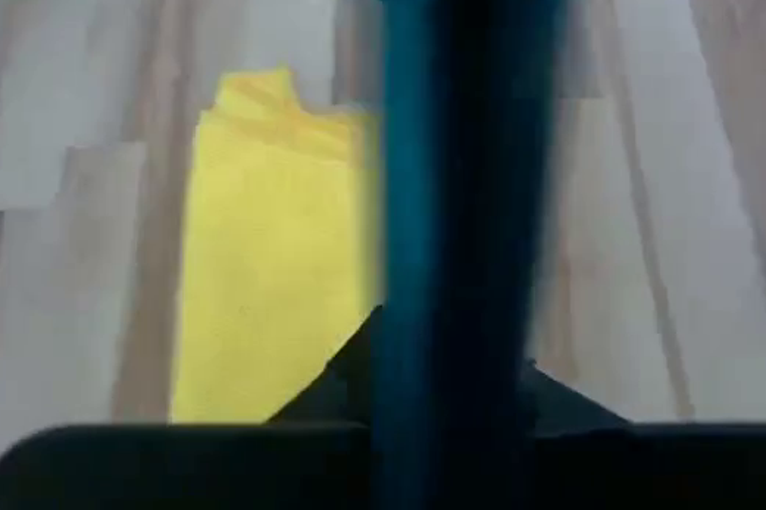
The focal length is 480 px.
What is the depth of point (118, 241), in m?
0.226
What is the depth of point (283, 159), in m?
0.225
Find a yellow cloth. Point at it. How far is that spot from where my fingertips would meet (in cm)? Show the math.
Where the fingertips would meet: pixel (418, 333), depth ≈ 11.0 cm
Yellow cloth: pixel (277, 294), depth ≈ 20.4 cm
Forward = object depth − fingertip depth = 20.4 − 11.0 = 9.4 cm
Right of the fingertips ≈ -5.2 cm
Down from the fingertips ≈ 0.0 cm
Distance = √(forward² + right² + down²) = √(9.4² + (-5.2)² + 0.0²) = 10.7 cm
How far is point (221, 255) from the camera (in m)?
0.213
